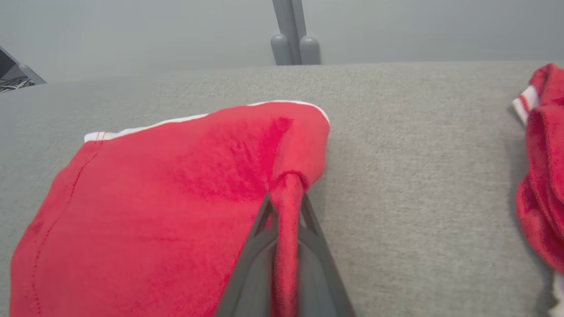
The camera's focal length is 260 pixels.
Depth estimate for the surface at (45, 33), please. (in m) Maybe 0.709 meters.
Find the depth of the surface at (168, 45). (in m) That's 0.658 meters.
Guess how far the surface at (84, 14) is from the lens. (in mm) Close to 639 millimeters.
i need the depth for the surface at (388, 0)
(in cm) It's roughly 43.6 centimeters from the lens.
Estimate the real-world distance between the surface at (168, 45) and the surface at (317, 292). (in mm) I get 742 millimeters.
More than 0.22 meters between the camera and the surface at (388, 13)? Yep
